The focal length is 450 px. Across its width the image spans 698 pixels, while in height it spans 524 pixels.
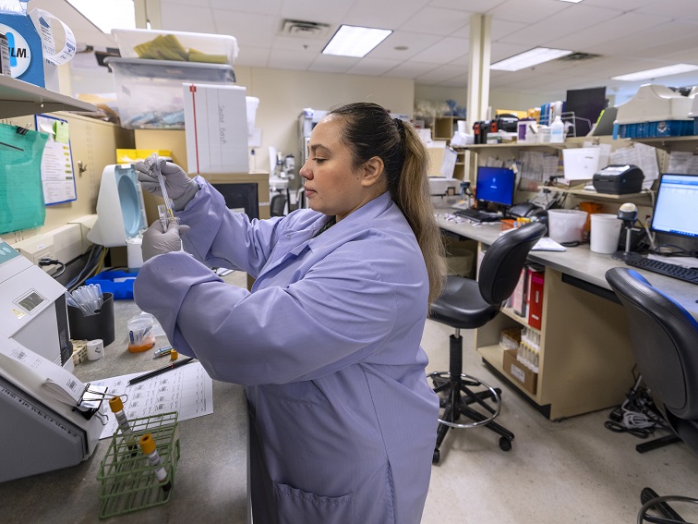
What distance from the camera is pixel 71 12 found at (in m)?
4.32

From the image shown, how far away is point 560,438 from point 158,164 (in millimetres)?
2039

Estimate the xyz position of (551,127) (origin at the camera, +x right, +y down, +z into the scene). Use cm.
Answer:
(123, -81, 267)

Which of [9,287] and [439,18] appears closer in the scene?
[9,287]

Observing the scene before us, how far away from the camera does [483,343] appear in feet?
9.27

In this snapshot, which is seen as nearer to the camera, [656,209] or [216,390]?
[216,390]

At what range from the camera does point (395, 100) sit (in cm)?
787

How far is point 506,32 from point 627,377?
4.07 metres

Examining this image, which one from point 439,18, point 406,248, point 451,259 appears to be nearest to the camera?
point 406,248

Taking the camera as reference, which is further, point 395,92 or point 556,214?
point 395,92

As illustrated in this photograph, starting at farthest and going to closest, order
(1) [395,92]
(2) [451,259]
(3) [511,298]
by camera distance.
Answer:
(1) [395,92] > (2) [451,259] > (3) [511,298]

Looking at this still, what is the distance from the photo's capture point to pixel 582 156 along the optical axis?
2.47 m

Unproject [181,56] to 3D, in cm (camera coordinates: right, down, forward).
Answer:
(-82, -102, 232)

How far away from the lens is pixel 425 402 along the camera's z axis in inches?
39.1

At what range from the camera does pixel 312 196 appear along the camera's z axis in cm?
105

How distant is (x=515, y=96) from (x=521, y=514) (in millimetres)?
9241

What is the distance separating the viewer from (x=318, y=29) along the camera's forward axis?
4982mm

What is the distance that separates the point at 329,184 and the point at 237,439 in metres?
0.55

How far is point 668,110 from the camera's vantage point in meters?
1.88

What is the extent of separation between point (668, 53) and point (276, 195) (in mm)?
5522

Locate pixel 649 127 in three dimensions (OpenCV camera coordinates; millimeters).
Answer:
(1351, -605, 1957)

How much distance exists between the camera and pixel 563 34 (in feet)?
16.3

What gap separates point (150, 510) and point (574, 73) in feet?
27.2
